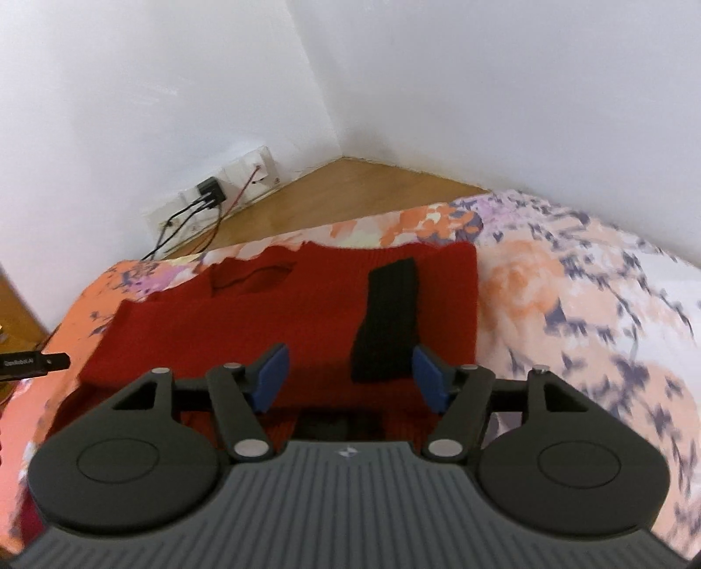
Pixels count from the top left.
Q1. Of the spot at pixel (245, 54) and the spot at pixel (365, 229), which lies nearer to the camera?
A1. the spot at pixel (365, 229)

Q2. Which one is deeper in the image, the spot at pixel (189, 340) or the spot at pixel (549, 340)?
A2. The spot at pixel (189, 340), I'd say.

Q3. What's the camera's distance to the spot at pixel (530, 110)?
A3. Approximately 26.7 centimeters.

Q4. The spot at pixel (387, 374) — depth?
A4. 18.8 centimeters or so.

